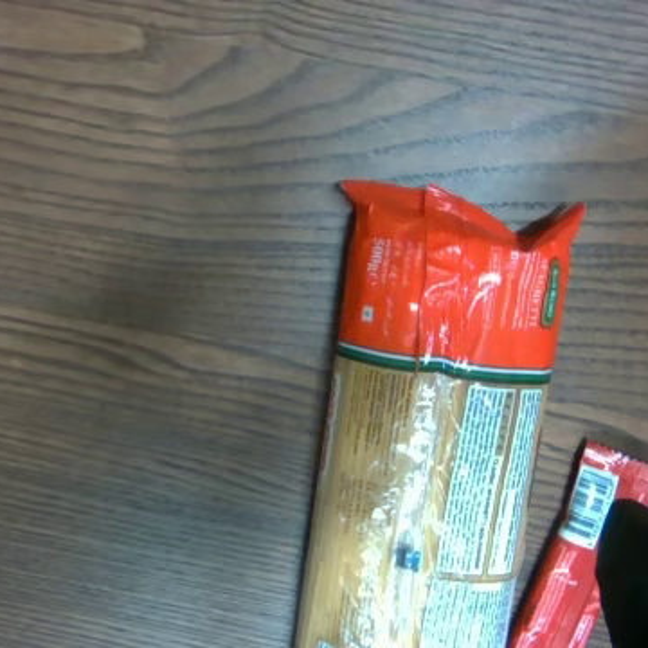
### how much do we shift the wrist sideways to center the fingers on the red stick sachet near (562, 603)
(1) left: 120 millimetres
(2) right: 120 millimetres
2

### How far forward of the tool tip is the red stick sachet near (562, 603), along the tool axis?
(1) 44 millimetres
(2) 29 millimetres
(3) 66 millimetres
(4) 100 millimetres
4

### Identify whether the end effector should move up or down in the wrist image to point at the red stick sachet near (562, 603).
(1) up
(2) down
2

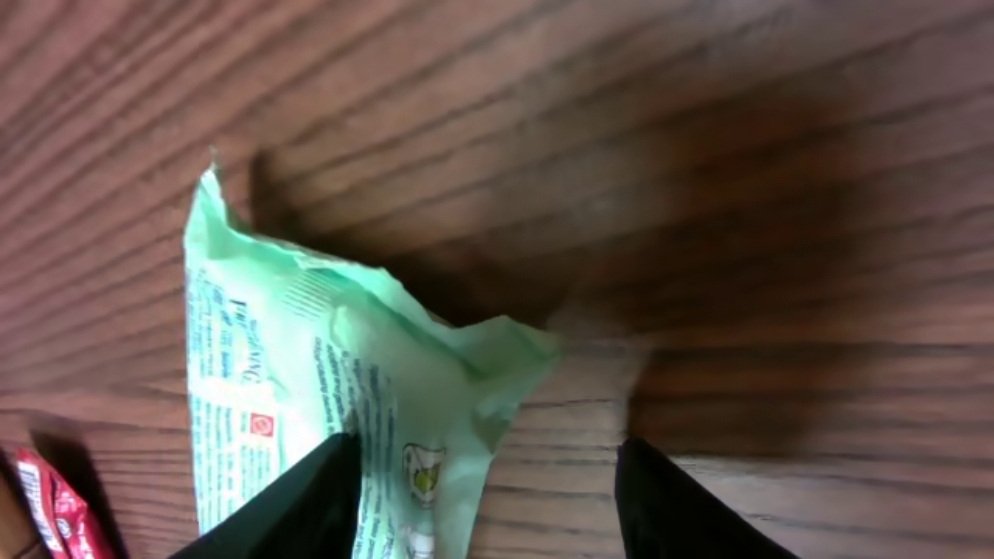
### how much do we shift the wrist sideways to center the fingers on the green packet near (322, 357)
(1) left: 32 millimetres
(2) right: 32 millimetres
1

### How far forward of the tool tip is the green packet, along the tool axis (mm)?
9 millimetres

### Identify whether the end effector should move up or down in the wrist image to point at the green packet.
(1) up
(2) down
1

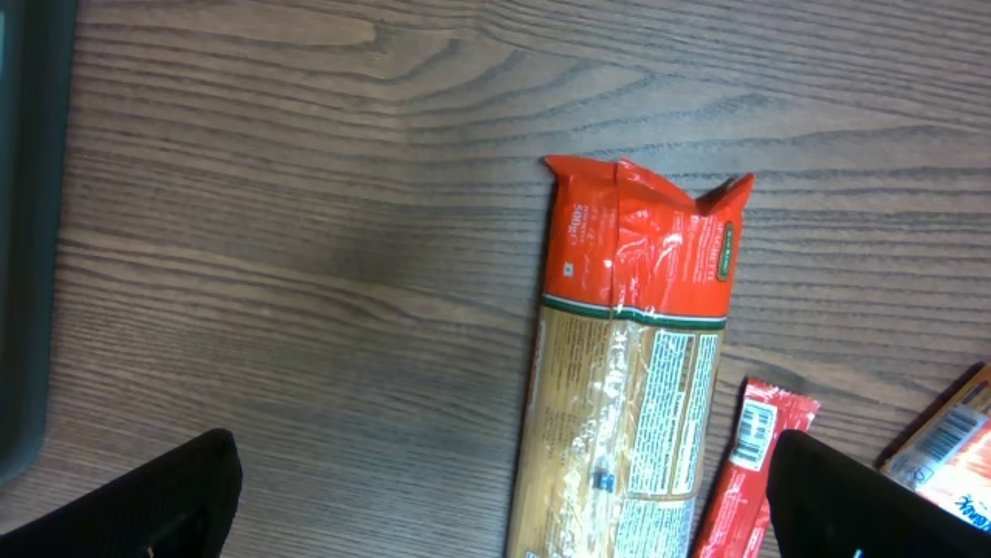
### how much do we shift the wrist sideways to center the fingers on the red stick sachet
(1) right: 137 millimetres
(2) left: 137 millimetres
1

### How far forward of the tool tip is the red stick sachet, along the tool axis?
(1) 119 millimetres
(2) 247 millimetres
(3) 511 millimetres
1

